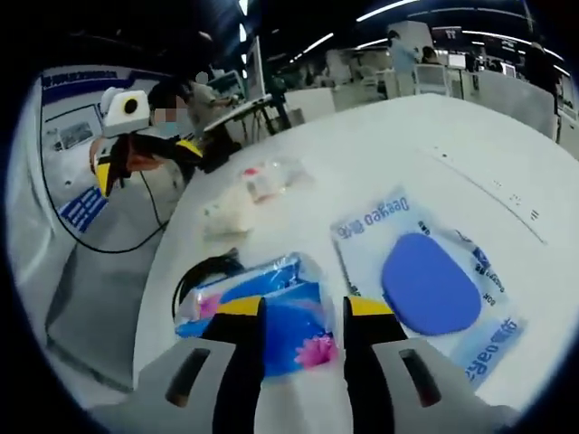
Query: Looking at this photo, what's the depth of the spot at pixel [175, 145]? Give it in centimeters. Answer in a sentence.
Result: The distance between the lens and the spot at pixel [175, 145] is 21.3 cm.
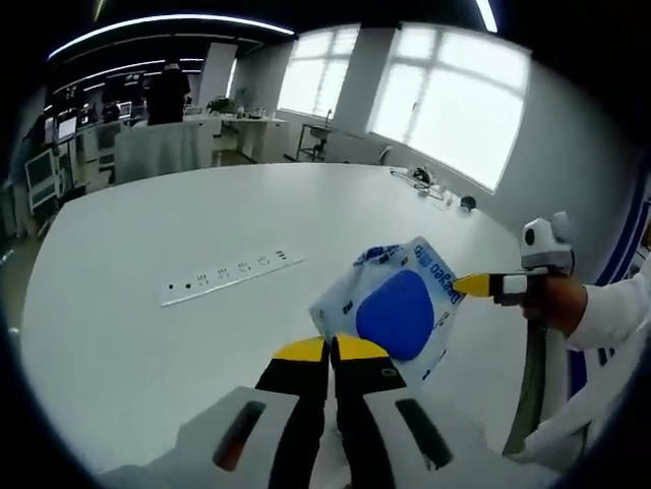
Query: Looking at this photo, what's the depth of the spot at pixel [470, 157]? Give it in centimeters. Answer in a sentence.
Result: The distance between the lens and the spot at pixel [470, 157] is 174.2 cm.
